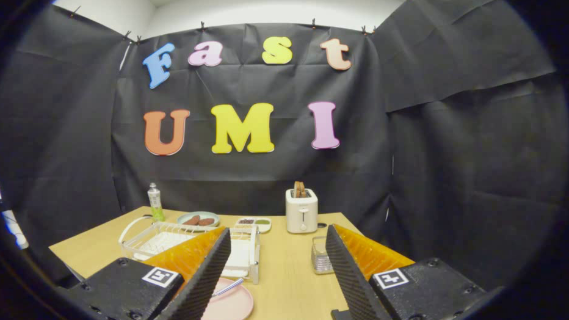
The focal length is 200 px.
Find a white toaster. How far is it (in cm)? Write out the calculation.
Position in the image: (300, 206)
Endpoints: (285, 211), (316, 210)
Apparent span = √((316 - 285)² + (211 - 210)²) = 31 px
Real span ≈ 12.0 cm
Distance = focal length · real span / apparent span = 200 · 12.0 / 31 = 77.4 cm
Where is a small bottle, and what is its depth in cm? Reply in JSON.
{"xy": [153, 192], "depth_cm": 73.2}
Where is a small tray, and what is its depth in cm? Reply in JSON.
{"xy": [262, 222], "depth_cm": 82.0}
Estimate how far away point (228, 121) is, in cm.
104.3
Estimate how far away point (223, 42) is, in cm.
103.8
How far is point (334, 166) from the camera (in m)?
1.068
